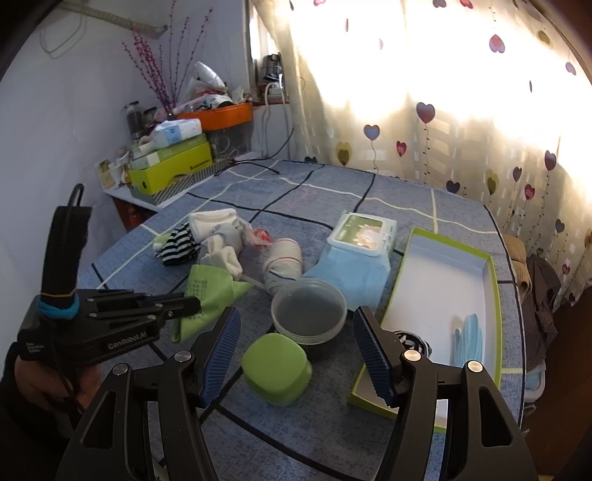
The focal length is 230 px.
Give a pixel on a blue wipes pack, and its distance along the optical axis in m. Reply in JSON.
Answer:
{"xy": [357, 255], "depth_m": 0.237}

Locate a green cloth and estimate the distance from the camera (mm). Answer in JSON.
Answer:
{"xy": [210, 292], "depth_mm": 219}

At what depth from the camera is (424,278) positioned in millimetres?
290

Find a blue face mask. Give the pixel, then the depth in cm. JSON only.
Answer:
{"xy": [468, 344], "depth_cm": 17.0}

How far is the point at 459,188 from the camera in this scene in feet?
1.722

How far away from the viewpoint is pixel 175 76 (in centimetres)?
68.9

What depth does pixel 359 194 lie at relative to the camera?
1.631 ft

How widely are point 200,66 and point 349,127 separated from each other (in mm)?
608

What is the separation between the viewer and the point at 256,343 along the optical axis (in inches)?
6.93

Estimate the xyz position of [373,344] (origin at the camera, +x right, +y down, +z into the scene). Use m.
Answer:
(0.033, 0.039, 0.086)

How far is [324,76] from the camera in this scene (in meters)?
0.525

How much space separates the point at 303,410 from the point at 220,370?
0.144m

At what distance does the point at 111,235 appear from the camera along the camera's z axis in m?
0.937

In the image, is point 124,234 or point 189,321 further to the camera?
point 124,234

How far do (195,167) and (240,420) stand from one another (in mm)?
744

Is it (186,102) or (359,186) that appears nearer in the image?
(359,186)

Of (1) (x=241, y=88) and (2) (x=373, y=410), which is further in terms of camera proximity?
(1) (x=241, y=88)

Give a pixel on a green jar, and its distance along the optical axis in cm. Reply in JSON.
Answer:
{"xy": [275, 368], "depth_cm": 15.8}

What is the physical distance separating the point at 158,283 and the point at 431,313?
1.296 feet

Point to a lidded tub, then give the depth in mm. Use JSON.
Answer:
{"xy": [309, 310], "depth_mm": 203}

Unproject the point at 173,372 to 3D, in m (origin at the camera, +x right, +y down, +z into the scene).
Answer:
(-0.043, 0.043, 0.064)

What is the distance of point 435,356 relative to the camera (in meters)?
0.198

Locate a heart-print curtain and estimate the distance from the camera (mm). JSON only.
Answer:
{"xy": [425, 110], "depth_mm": 480}
